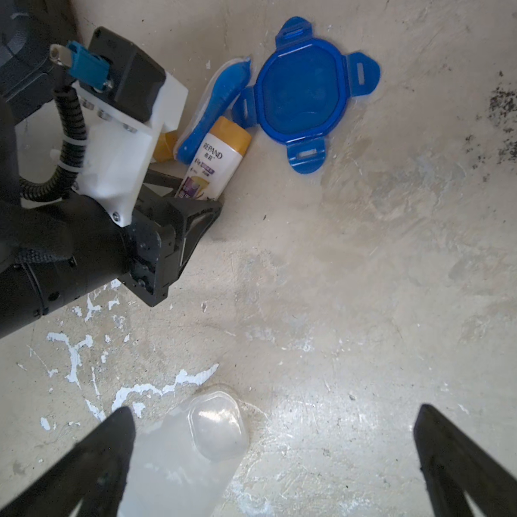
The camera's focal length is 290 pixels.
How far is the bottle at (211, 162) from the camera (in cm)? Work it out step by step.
True span ≈ 3.8 cm
Edge pixels: (196, 154), (232, 174)
Span in pixels = √((232 − 196)² + (174 − 154)²) = 41 px
Depth = focal length × true span ÷ span in pixels = 290 × 3.8 ÷ 41 = 26.9 cm
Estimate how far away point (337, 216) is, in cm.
25.0
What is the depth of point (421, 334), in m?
0.229
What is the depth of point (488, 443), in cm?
21.5
